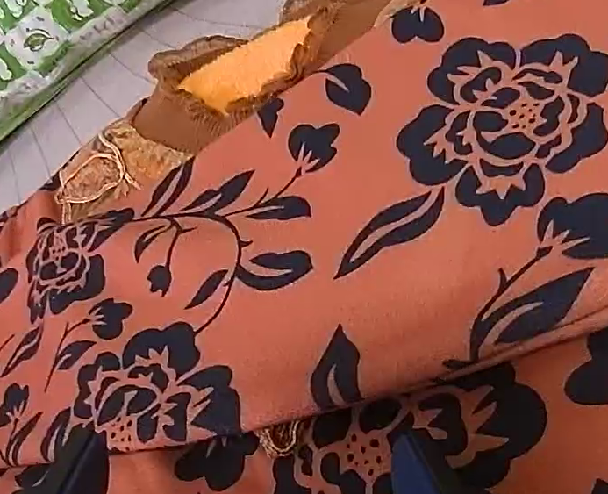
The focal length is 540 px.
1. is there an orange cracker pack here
no
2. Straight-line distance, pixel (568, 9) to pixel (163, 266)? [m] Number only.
0.164
